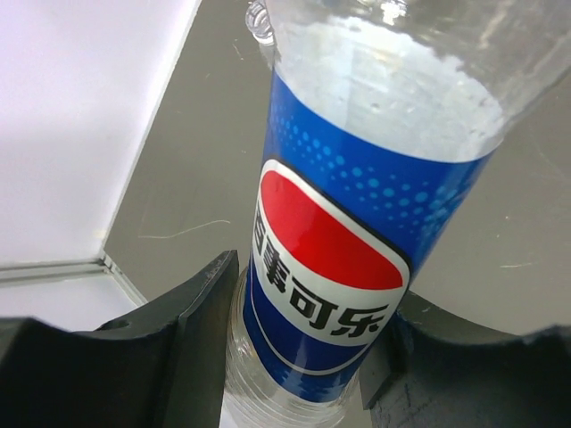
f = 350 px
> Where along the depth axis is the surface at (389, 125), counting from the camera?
~6.0 centimeters.
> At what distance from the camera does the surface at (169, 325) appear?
~7.3 centimeters.
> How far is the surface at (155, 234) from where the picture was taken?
~66.2 centimeters.
